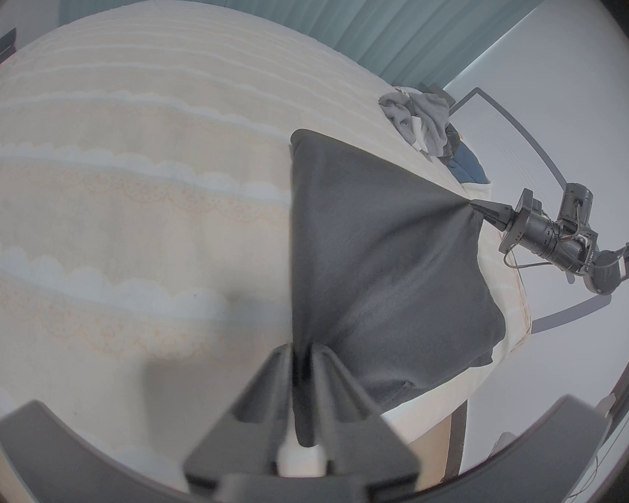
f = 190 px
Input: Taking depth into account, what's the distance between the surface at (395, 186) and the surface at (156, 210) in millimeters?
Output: around 208 millimeters
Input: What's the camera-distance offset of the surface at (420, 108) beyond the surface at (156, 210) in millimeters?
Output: around 302 millimeters
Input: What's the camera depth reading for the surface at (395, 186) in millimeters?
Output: around 192 millimeters
